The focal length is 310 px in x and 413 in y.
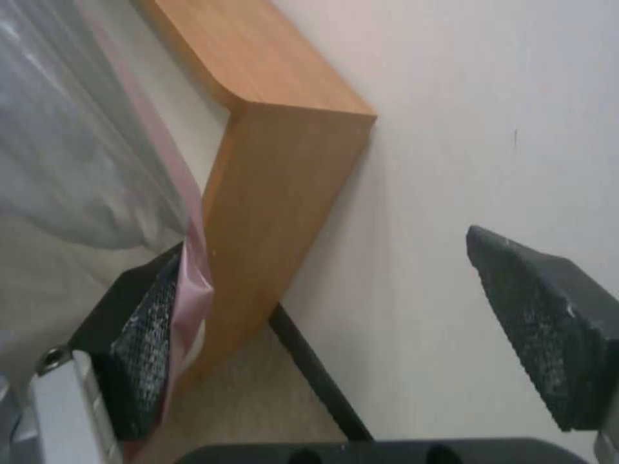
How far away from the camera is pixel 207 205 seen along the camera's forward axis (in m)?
0.320

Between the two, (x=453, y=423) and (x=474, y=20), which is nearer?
(x=474, y=20)

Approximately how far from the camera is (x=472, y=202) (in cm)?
48.9

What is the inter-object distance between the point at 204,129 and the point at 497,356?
510 millimetres

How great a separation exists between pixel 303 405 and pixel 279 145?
0.495 metres

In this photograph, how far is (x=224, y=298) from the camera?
0.475 m

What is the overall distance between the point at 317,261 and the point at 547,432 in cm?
44.3

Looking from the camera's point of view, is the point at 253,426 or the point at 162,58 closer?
the point at 162,58

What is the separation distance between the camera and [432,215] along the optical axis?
0.523 metres

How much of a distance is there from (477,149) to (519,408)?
0.323 m

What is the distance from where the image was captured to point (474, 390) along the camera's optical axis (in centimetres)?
53.8

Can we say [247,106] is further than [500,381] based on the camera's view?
No

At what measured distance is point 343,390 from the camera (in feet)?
2.263

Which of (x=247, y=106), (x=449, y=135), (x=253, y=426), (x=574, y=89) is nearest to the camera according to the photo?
(x=247, y=106)

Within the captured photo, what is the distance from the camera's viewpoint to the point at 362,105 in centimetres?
51.7

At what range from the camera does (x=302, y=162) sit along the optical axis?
41.1 centimetres

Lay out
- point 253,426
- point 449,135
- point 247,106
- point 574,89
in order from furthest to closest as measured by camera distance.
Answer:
point 253,426 > point 449,135 > point 574,89 > point 247,106

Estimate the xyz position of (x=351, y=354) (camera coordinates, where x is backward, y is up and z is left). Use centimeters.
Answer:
(-66.1, -19.4, -8.4)

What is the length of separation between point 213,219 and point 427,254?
370 millimetres

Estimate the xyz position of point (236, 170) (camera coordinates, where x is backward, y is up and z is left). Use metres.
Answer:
(-0.317, 0.047, 0.075)

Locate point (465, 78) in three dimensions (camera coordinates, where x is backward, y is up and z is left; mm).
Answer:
(-464, 173, -231)

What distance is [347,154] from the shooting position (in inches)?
20.64

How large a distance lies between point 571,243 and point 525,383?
0.181m
